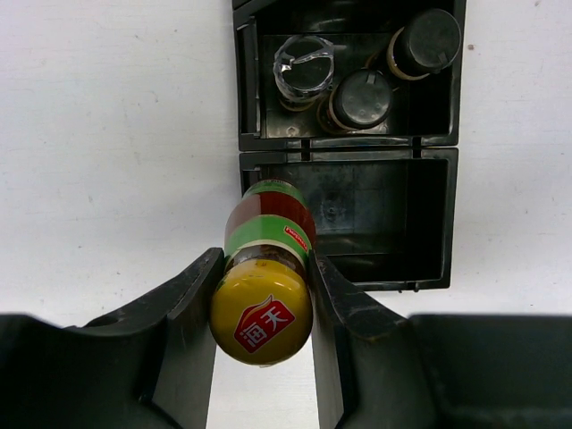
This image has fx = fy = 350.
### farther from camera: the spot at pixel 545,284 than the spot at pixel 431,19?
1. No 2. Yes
2. Yes

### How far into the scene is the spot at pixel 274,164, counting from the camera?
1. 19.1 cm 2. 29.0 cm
2. 29.0 cm

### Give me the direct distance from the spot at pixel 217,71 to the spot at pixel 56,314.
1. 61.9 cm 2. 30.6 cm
2. 30.6 cm

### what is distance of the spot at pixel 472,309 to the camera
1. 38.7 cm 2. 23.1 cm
1. 38.7 cm

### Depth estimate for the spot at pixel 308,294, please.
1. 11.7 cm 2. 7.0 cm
1. 11.7 cm

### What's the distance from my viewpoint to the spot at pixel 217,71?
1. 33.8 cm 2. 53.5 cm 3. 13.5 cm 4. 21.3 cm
1. 33.8 cm

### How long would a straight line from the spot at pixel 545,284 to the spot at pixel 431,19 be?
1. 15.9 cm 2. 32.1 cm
2. 32.1 cm

